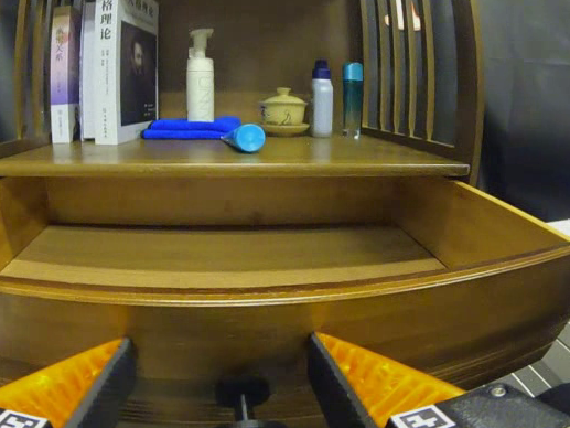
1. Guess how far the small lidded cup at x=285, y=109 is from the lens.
Approx. 52.7 cm.
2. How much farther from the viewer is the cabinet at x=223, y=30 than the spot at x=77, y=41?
Approx. 17.8 cm.
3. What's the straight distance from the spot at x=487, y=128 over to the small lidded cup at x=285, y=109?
Approx. 98.0 cm.
